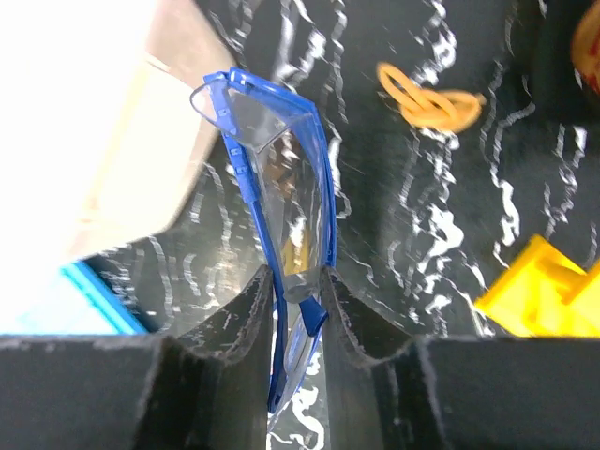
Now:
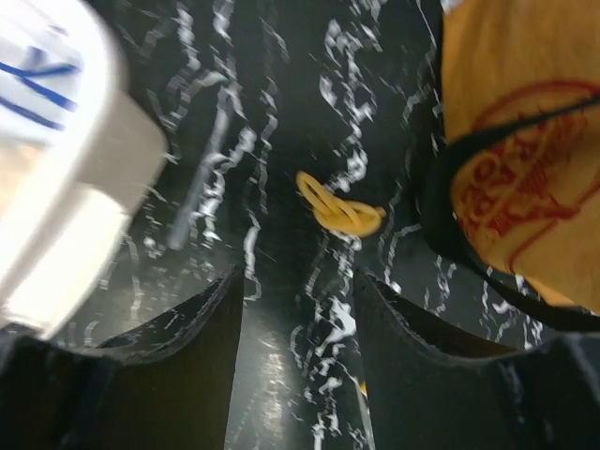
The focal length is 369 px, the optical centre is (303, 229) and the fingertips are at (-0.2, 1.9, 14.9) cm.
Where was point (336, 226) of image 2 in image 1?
[427, 121]
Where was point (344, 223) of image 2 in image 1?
[437, 117]
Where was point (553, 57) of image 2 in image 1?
out of view
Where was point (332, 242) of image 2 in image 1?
[424, 143]
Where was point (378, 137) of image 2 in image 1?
[466, 13]
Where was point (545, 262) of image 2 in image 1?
out of view
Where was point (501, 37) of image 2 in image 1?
out of view
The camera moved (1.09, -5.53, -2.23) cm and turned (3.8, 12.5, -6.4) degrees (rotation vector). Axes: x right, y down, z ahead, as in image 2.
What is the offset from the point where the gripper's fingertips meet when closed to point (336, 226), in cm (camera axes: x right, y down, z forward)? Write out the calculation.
In image 1: (427, 121)
Lens distortion: small
Corrected for the turn = (427, 121) rotated by (-3.8, -12.5, 6.4) degrees = (350, 161)
Parallax in y = 161 - 226 = -65 px
Pixels from centre = 161 - 229 = -68 px
Depth = (focal length * move down - pixels from centre * move ahead) / parallax = (369 * (-5.53) - (-68) * (-2.23)) / (-65) = (-2040.57 - 151.64) / (-65) = -2192.21 / (-65) = 33.7 cm
Right of the camera = (x - centre x) * depth / focal length = (336 - 303) * 33.7 / 369 = 3.0 cm
Down from the camera = (y - centre y) * depth / focal length = (226 - 229) * 33.7 / 369 = -0.3 cm
Offset = (right, down, depth) - fingertips = (3.0, -0.3, 33.7) - (-0.2, 1.9, 14.9) = (3.2, -2.2, 18.8) cm
Between the fingers? no
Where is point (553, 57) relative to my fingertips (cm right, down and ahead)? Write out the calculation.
In image 1: out of view, so can't triangulate
Depth ~ 23.1 cm
Right of the camera ~ 15.9 cm
Down from the camera ~ -10.9 cm
Offset = (right, down, depth) - fingertips = (15.9, -10.9, 23.1) - (-0.2, 1.9, 14.9) = (16.1, -12.8, 8.2) cm
Between the fingers? no
